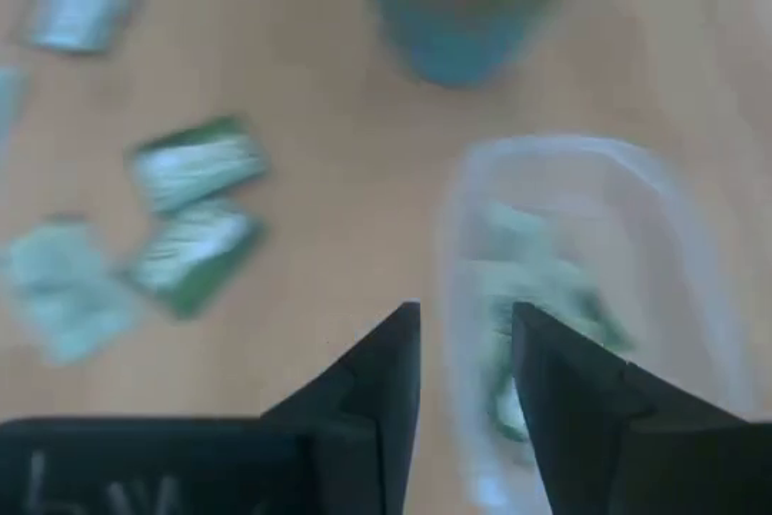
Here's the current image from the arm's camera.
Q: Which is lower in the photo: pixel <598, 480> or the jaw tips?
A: Pixel <598, 480>.
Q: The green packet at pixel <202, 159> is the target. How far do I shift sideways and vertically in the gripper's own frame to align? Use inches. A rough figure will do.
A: 4 in to the left / 1 in up.
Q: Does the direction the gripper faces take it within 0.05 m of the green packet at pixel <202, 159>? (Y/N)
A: N.
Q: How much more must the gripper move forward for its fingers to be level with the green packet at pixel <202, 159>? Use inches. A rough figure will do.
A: Roughly 5 in.
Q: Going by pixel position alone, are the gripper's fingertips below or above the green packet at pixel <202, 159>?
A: Below.
